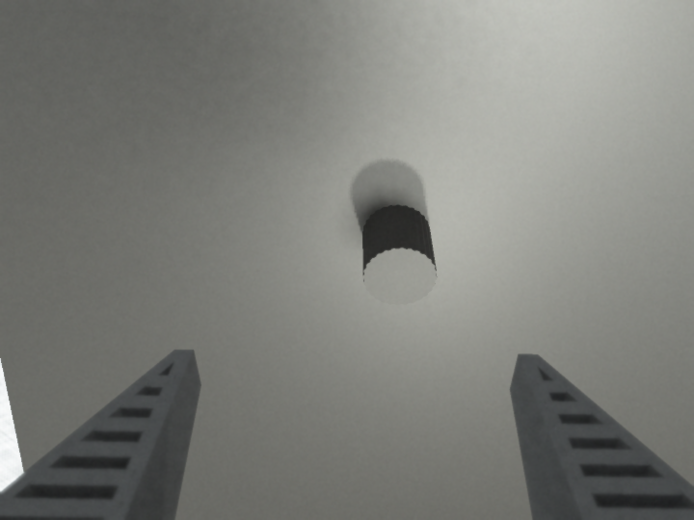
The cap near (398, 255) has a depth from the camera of 24.1 cm.
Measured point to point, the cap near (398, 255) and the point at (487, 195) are 5.0 cm apart.
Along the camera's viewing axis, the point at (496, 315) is 30.1 cm out.
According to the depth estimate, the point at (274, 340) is 31.4 cm from the camera.
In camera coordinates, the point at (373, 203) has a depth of 26.3 cm.
